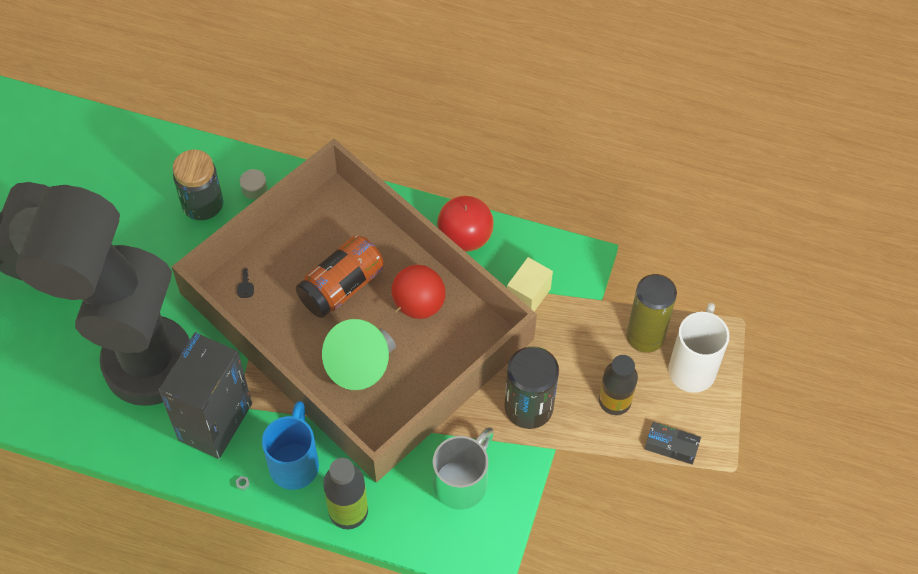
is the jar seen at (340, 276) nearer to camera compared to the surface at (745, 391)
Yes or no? Yes.
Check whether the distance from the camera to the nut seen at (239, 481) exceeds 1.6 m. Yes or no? Yes.
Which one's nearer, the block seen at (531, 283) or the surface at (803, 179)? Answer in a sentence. The block seen at (531, 283) is closer.
